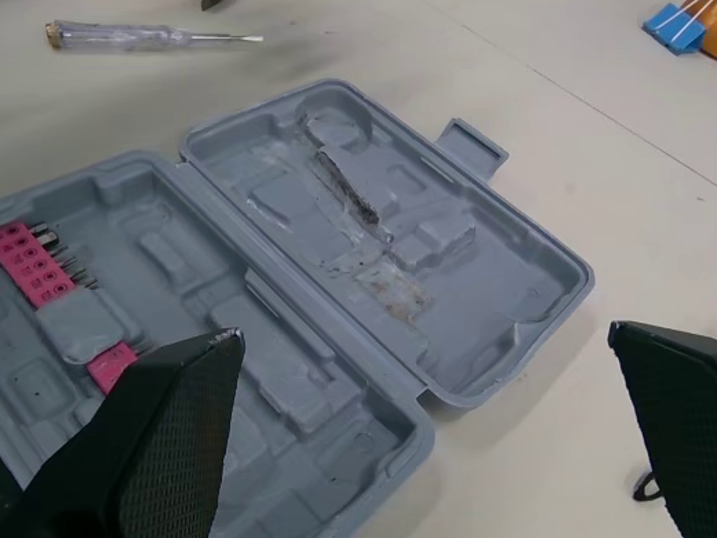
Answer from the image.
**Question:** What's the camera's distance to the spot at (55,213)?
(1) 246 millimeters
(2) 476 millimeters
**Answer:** (1)

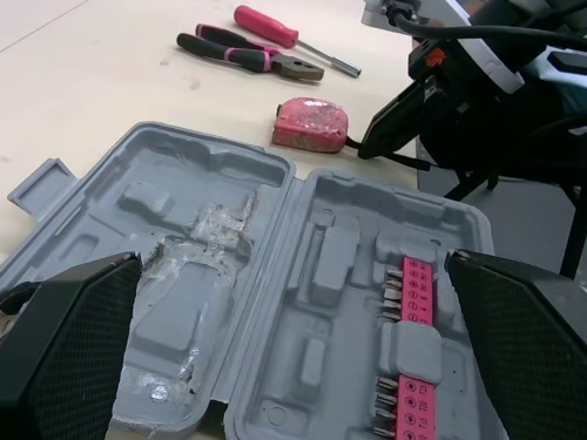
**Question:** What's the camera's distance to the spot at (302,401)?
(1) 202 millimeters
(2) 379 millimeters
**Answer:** (1)

